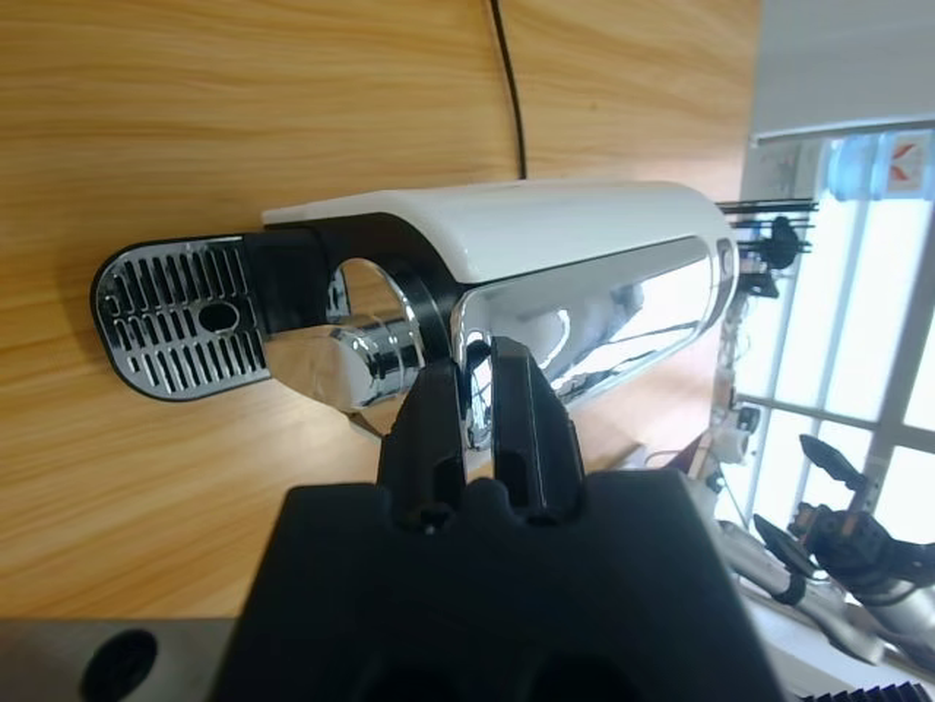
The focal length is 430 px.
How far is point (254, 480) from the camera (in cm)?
29.9
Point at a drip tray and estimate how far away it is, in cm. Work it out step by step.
Location: (173, 306)
Edge pixels: (160, 243), (194, 398)
Apparent span = sqrt((194 - 160)**2 + (398 - 243)**2) = 159 px
True span ~ 8.2 cm
Distance from the camera = focal length * true span / apparent span = 430 * 8.2 / 159 = 22.2 cm
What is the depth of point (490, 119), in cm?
36.1
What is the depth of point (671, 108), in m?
0.552
